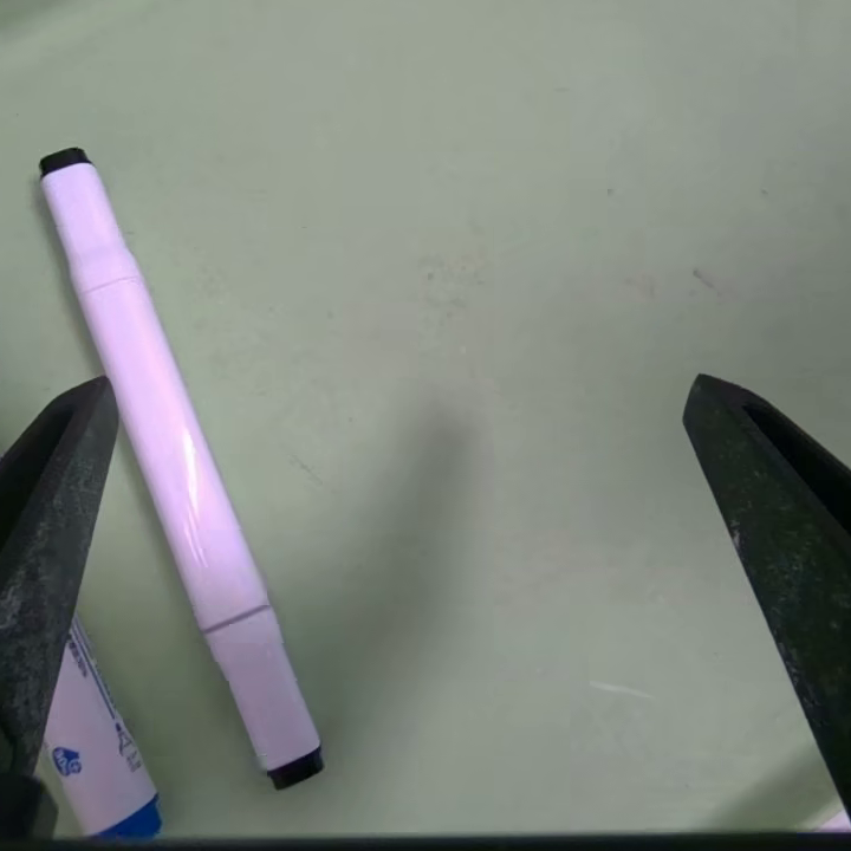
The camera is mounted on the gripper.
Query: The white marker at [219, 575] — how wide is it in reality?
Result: around 0.015 metres
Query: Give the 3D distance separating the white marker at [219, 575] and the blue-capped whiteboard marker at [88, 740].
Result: around 0.044 metres
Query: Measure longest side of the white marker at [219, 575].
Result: around 0.157 metres
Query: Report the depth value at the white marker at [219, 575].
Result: around 0.167 metres
